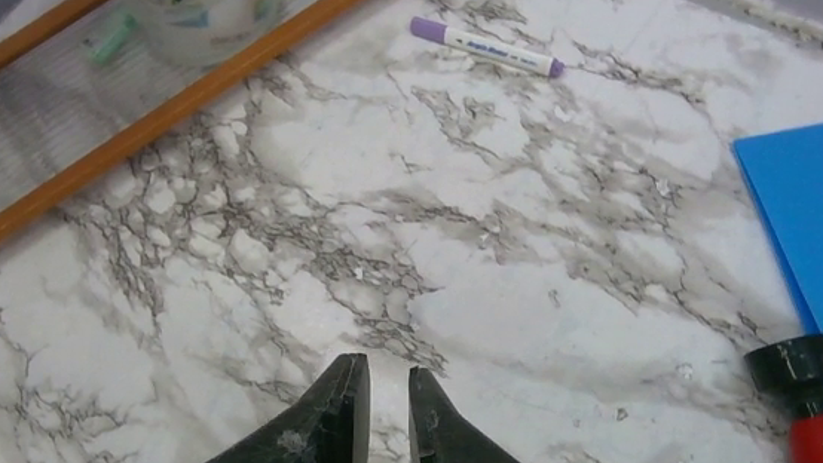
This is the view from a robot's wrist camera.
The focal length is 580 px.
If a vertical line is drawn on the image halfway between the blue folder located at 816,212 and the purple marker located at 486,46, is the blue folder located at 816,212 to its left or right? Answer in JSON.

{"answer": "right"}

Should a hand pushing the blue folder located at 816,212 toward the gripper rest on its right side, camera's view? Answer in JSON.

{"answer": "yes"}

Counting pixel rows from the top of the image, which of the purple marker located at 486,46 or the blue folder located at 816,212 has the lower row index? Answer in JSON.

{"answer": "the purple marker"}

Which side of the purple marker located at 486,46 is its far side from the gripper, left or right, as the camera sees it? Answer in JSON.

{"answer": "right"}

